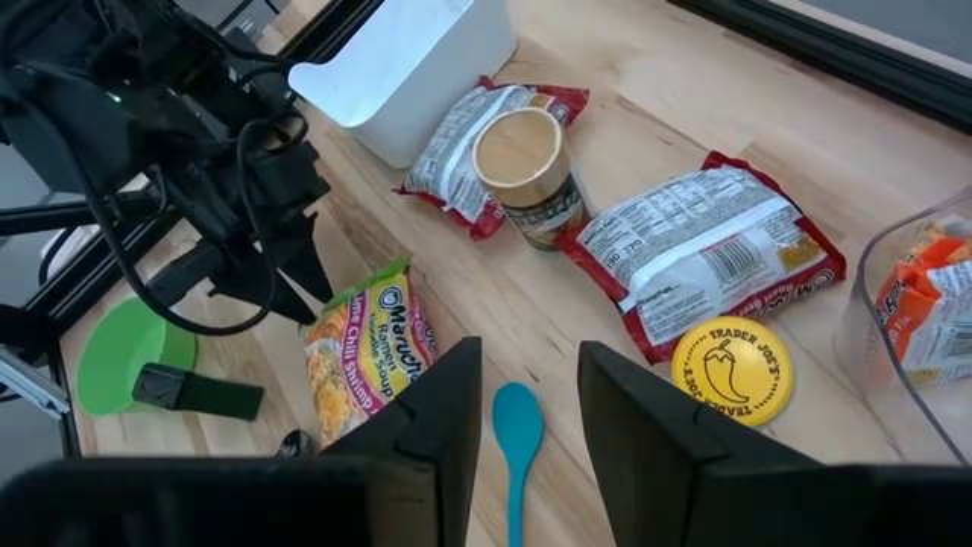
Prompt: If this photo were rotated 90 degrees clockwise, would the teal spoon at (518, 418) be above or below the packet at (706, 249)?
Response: Above

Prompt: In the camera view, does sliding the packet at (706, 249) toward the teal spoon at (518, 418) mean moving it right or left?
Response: Left

